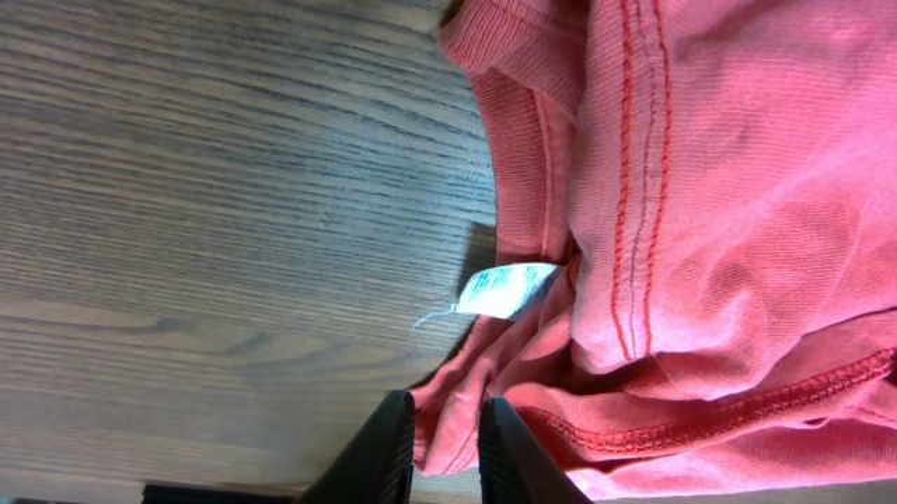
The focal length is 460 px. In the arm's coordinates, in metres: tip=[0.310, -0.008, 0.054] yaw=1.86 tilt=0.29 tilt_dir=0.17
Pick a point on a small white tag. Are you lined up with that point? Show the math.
Small white tag: pixel (506, 287)
Spot straight below the gripper: (455, 224)
Error right in the image ~ 0.017 m
Error up in the image ~ -0.023 m
Image right, in the arm's axes = (cos(yaw), sin(yaw)) = (cos(1.86), sin(1.86)) = (-0.285, 0.958)
Image up, in the arm's axes = (-sin(yaw), cos(yaw)) = (-0.958, -0.285)
Move = error right * image right + error up * image up = 0.017 * (-0.285, 0.958) + (-0.023) * (-0.958, -0.285) = (0.017, 0.023) m
Goal = tip + move = (0.310, -0.008) + (0.017, 0.023) = (0.327, 0.015) m
Distance to move = sqrt(0.017**2 + 0.023**2) = 0.029 m
Lined up (within 0.02 m)? 0.029 >= 0.02, so no
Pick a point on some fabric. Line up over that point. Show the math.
Fabric: pixel (690, 116)
Spot straight below the gripper: (455, 224)
Error right in the image ~ 0.047 m
Error up in the image ~ 0.049 m
Image right, in the arm's axes = (cos(yaw), sin(yaw)) = (cos(1.86), sin(1.86)) = (-0.285, 0.958)
Image up, in the arm's axes = (-sin(yaw), cos(yaw)) = (-0.958, -0.285)
Move = error right * image right + error up * image up = 0.047 * (-0.285, 0.958) + 0.049 * (-0.958, -0.285) = (-0.060, 0.031) m
Goal = tip + move = (0.310, -0.008) + (-0.060, 0.031) = (0.250, 0.023) m
Distance to move = sqrt((-0.060)**2 + 0.031**2) = 0.068 m
Already lined up (within 0.02 m)? 0.068 >= 0.02, so no
